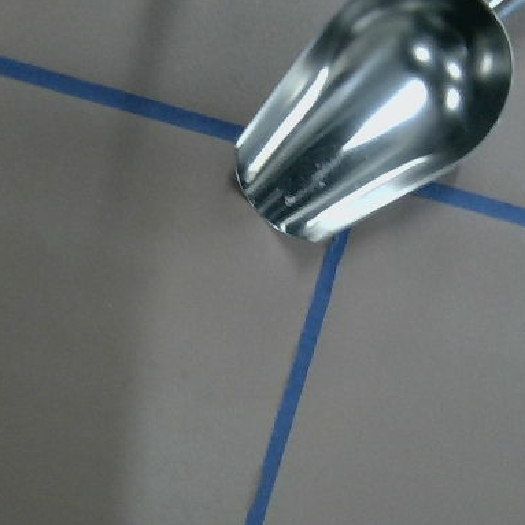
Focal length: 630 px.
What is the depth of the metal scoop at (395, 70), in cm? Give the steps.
Physical size ≈ 9.6 cm
Opposite edges: (333, 17), (480, 143)
Apparent size = √((480 - 333)² + (143 - 17)²) = 194 px
Depth = focal length × physical size / apparent size = 630 × 9.6 / 194 = 31.2 cm
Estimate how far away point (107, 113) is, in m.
0.343
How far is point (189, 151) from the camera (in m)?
0.347
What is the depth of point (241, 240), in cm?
35.3
